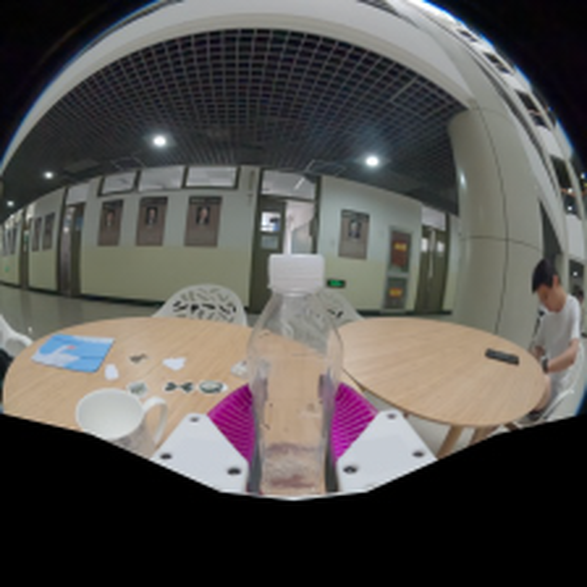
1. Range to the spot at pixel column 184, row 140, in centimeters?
230.2 centimeters
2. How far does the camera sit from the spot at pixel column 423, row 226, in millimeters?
4346 millimeters
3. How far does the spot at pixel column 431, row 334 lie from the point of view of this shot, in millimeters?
843 millimeters
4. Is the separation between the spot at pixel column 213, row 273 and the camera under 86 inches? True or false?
False
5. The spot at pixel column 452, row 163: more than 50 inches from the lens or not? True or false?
True
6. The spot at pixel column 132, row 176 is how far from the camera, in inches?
122.5 inches
